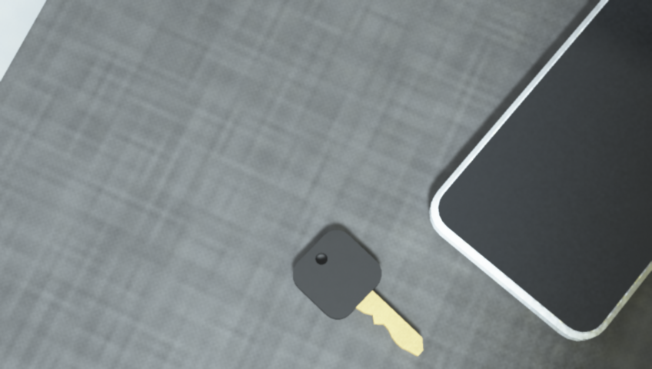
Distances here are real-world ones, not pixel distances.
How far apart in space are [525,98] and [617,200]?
4.5 centimetres

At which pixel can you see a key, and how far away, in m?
(350, 286), 0.358 m

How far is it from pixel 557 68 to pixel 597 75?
0.044ft

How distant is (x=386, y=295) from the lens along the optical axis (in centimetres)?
36.1

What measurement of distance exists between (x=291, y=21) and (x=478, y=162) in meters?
0.08

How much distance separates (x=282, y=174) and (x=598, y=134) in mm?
105

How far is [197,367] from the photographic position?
354mm

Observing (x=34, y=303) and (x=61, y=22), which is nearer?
(x=34, y=303)

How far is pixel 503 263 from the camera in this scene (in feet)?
1.17

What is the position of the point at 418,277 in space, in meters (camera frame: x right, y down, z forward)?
(0.030, 0.030, 0.363)

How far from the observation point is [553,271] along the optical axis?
1.167 ft

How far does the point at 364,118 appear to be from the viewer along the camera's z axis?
37.6cm

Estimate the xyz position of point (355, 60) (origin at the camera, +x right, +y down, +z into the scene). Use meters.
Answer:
(0.010, -0.043, 0.380)

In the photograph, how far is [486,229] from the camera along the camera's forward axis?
0.36 metres

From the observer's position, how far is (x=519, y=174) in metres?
0.36

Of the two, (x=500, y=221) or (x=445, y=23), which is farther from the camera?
(x=445, y=23)

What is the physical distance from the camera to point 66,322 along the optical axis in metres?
0.36
